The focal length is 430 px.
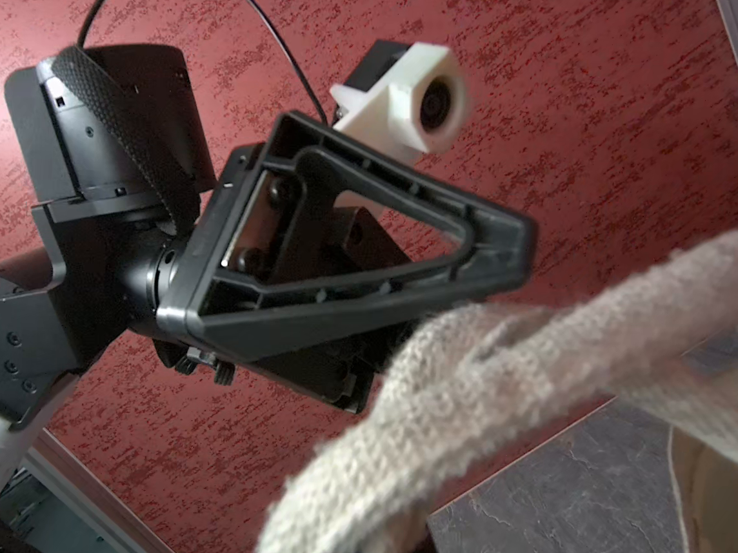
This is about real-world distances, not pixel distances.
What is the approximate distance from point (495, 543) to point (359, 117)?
20.48 inches

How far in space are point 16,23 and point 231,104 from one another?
0.747 feet

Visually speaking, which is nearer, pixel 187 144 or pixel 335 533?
pixel 335 533

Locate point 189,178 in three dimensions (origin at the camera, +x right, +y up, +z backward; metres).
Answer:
(-0.079, 0.040, -0.194)

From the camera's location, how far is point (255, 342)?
0.118 m

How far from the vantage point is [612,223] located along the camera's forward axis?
0.568m

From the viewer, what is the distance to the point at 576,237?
570mm

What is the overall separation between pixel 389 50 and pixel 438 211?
108 millimetres

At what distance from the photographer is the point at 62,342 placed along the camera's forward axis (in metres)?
0.185

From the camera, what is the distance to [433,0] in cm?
48.7

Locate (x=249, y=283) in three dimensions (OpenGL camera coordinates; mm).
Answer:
(-32, -2, -117)

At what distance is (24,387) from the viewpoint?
7.58 inches

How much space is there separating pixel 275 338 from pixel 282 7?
18.45 inches

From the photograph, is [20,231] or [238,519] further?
[238,519]

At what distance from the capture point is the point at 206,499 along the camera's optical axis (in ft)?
2.111

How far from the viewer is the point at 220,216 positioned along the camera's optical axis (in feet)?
0.429

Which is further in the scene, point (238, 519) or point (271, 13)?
point (238, 519)

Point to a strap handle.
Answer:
[501, 367]
